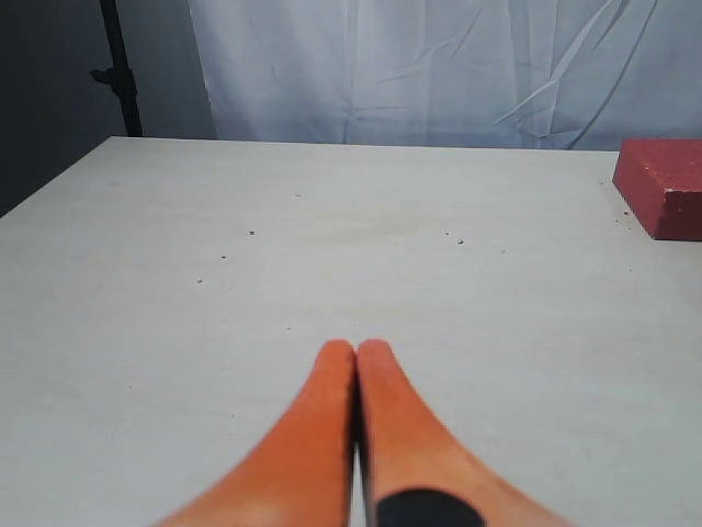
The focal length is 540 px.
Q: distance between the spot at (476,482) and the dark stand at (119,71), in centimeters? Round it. approx 76 centimetres
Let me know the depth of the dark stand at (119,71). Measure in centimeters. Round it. It's 71 centimetres away.
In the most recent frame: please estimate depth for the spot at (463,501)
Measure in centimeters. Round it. Close to 6 centimetres.
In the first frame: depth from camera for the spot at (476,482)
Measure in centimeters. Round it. Roughly 7 centimetres from the viewpoint.
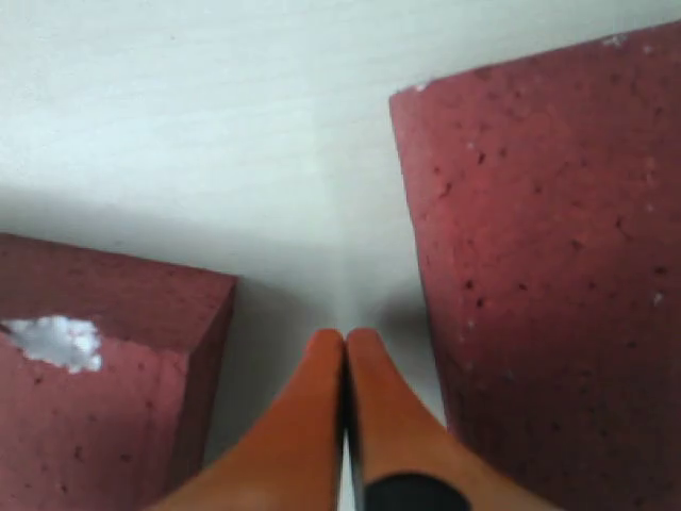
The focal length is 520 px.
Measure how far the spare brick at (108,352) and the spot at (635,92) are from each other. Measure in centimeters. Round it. About 10 centimetres apart.
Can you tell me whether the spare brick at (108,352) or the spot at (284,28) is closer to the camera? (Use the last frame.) The spare brick at (108,352) is the nearer one.
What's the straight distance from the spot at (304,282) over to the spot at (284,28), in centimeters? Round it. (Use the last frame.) About 7 centimetres, straight-line.
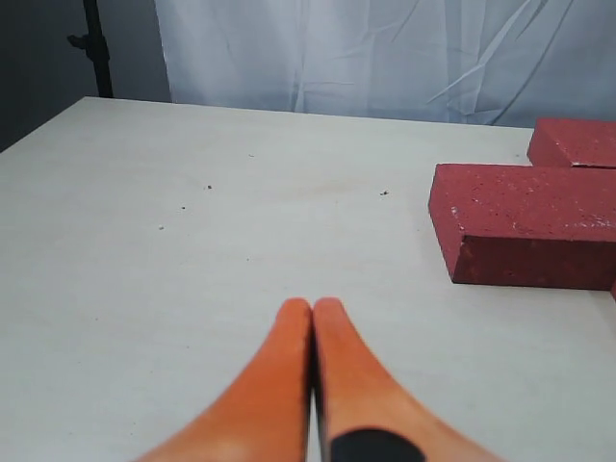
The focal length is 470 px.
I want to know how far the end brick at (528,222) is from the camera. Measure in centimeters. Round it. It's about 38 centimetres away.
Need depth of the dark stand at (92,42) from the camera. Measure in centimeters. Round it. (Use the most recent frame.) Its depth is about 71 centimetres.
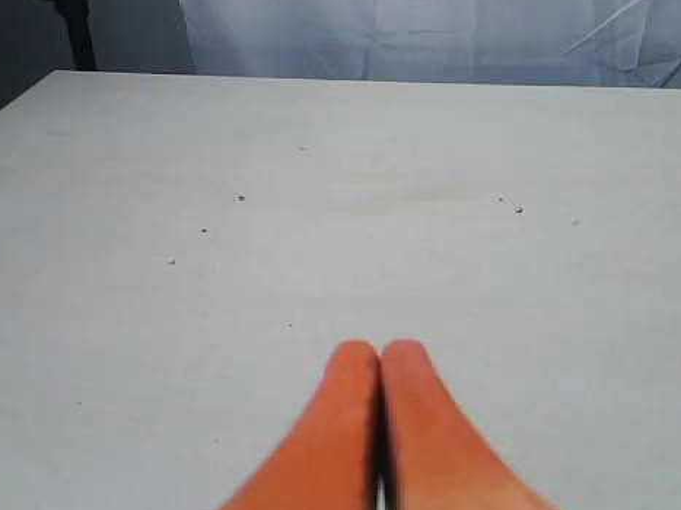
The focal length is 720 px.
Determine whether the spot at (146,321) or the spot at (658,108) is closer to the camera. The spot at (146,321) is nearer.
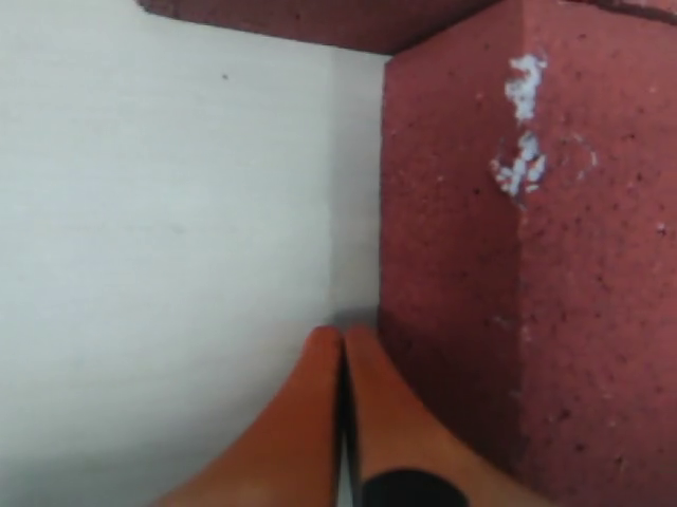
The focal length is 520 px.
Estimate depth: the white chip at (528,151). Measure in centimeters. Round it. Roughly 9 centimetres.
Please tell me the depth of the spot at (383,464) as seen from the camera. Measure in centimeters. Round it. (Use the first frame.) About 7 centimetres from the camera.
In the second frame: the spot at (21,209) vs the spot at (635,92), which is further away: The spot at (21,209), it's more distant.
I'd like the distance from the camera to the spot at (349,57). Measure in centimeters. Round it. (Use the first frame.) Somewhere near 68 centimetres.
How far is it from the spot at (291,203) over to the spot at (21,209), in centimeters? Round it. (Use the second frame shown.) Roughly 7 centimetres in a straight line.
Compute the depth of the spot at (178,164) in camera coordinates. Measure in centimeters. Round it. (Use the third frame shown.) 55 centimetres, roughly.
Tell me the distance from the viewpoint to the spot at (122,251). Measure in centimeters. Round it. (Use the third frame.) 41 centimetres or so.
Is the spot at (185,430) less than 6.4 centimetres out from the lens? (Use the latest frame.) no
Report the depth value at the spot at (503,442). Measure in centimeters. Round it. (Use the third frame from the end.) Its depth is about 28 centimetres.
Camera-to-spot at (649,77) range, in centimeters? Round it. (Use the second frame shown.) Around 9 centimetres.
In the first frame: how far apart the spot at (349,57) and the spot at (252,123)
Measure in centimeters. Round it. approx 16 centimetres
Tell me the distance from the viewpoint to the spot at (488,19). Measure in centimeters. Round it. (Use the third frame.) Its depth is about 64 centimetres.
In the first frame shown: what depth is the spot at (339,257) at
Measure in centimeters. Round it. That's 48 centimetres.
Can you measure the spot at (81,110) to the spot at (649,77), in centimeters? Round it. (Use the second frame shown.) Roughly 13 centimetres.
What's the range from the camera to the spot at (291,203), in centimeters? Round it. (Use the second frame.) Somewhere near 14 centimetres.
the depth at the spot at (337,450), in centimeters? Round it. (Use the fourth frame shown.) It's roughly 8 centimetres from the lens.
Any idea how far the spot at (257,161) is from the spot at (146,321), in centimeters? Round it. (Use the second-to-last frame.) I'd say 19 centimetres.
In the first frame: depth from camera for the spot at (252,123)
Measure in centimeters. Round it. 74 centimetres, roughly.
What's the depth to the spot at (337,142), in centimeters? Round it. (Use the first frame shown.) Approximately 74 centimetres.
